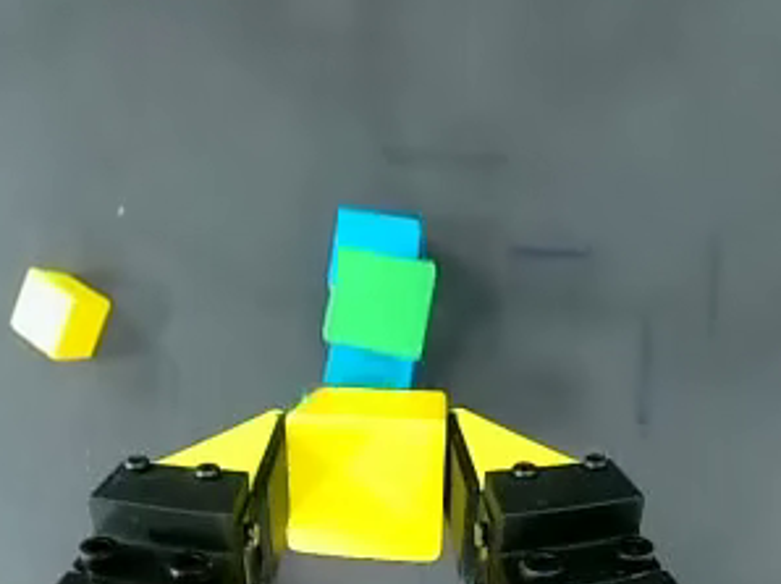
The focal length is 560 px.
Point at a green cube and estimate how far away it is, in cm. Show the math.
Pixel: (383, 294)
Endpoints: (330, 292), (427, 312)
Size in the image = √((427 − 330)² + (312 − 292)²) = 99 px
Actual size ≈ 3.0 cm
Depth = focal length × actual size ÷ size in the image = 560 × 3.0 ÷ 99 = 17.0 cm
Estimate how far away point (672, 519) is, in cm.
19.4
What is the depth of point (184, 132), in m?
0.247
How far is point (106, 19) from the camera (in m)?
0.266
